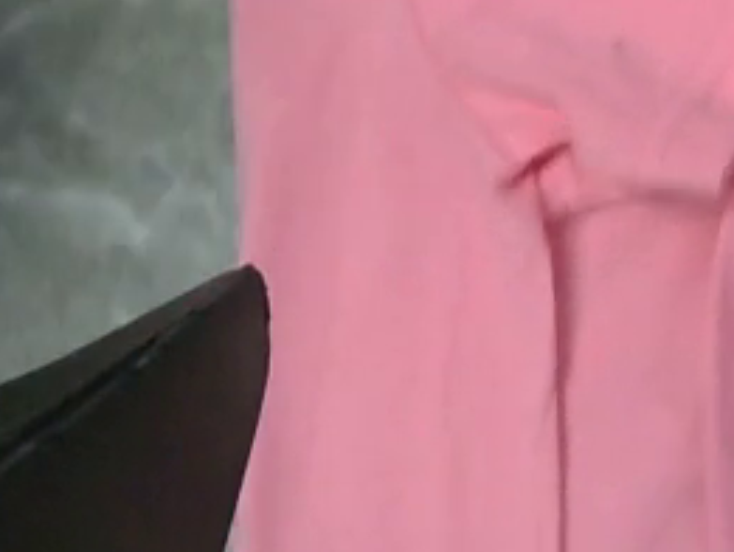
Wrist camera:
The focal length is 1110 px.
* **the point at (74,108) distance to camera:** 39.2 centimeters.
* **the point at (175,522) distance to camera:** 12.5 centimeters.
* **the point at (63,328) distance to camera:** 39.7 centimeters.
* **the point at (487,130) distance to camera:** 32.1 centimeters.
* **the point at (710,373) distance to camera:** 29.1 centimeters.
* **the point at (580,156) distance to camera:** 30.5 centimeters.
